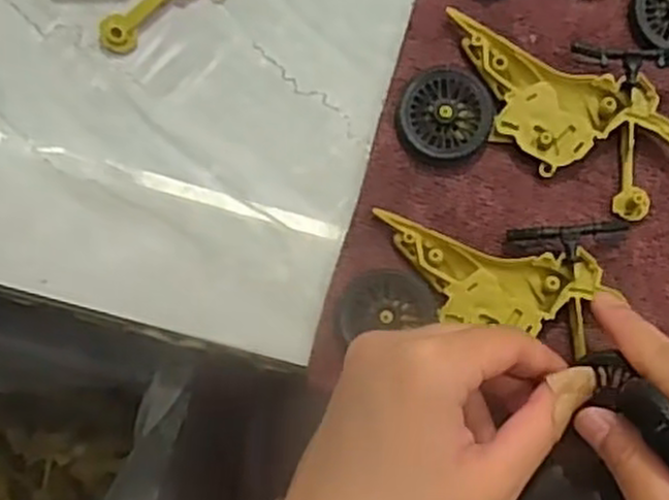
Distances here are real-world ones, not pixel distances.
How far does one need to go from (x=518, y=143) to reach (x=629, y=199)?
5.0cm

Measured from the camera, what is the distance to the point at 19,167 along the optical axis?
345 millimetres

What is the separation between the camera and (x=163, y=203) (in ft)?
1.104

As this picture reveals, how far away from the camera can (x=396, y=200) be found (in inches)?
12.74

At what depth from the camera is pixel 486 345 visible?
25.2 centimetres

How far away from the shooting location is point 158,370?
423 millimetres

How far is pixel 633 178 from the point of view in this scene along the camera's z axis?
0.315m

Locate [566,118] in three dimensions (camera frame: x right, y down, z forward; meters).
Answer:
(0.094, -0.053, 0.316)

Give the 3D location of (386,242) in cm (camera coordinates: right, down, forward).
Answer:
(2.2, -0.2, 31.9)

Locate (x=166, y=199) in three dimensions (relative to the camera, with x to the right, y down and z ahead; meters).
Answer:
(-0.063, -0.018, 0.337)

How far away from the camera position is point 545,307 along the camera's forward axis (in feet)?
0.987

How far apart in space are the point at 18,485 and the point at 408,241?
0.508m

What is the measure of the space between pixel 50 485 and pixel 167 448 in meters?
0.324

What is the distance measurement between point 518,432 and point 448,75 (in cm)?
15.0

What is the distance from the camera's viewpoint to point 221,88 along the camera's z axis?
13.66 inches

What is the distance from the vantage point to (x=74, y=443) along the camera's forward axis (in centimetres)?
68.1

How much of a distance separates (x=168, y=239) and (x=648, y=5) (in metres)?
0.217

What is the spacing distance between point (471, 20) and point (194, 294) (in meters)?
0.156
